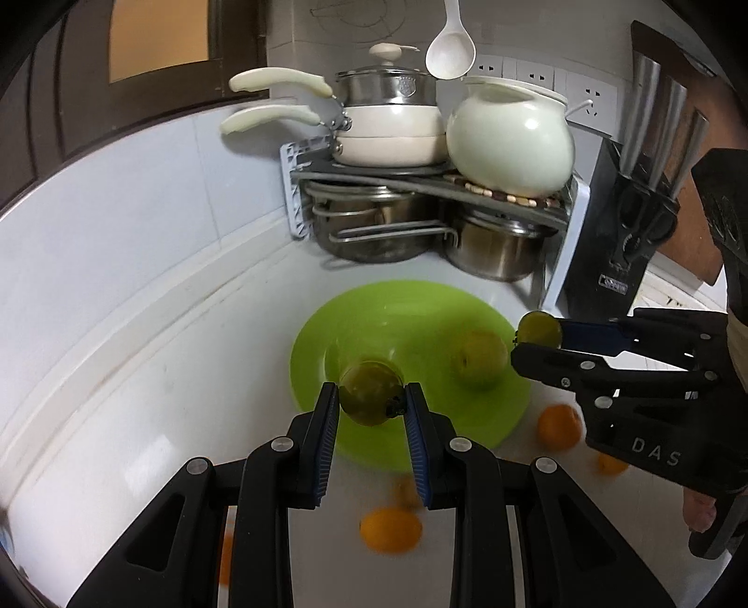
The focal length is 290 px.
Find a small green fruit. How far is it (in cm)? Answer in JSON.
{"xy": [370, 398], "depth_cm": 11.1}
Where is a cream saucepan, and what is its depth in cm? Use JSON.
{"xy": [393, 136], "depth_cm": 30.0}
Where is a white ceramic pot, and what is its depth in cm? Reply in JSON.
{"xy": [512, 141], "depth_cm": 21.4}
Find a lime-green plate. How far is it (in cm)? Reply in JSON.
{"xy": [421, 309], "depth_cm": 31.5}
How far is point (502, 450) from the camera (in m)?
0.195
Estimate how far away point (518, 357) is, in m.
0.134
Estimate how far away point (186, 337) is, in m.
0.297
